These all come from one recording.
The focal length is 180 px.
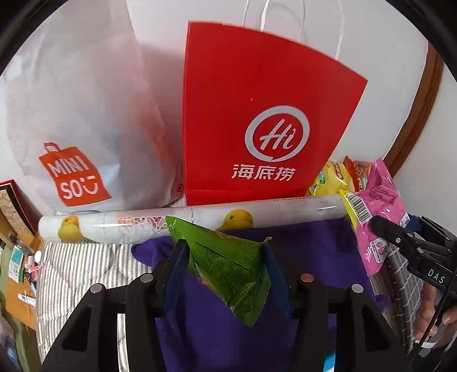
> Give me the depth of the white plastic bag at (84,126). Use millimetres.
115
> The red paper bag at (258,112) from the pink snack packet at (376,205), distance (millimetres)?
161
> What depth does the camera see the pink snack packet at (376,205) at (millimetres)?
137
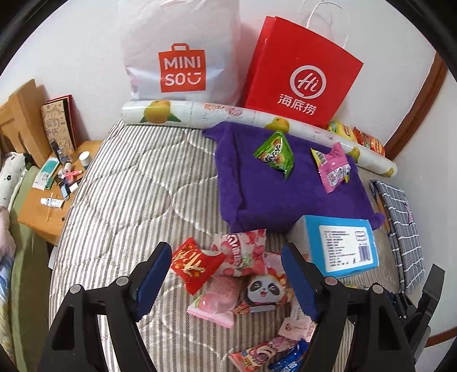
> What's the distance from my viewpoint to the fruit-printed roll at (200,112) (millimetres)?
321
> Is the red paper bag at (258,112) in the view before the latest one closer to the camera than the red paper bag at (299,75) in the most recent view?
Yes.
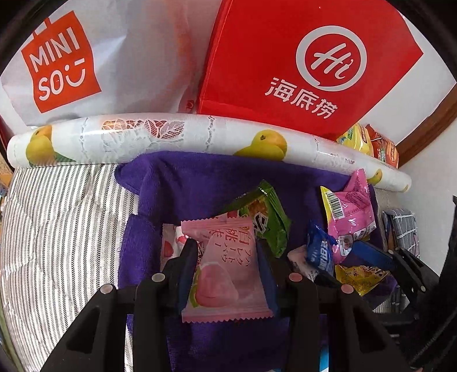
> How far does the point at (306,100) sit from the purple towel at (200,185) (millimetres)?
156
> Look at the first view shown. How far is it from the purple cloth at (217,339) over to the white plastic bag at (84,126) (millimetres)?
273
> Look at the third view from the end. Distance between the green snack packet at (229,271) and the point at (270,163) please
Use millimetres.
175
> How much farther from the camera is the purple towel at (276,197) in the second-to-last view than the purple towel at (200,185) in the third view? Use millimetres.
118
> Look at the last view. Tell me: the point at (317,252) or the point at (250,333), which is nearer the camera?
point at (250,333)
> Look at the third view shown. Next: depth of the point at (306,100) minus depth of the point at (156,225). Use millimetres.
50
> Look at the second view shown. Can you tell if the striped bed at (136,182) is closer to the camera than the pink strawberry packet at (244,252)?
No.
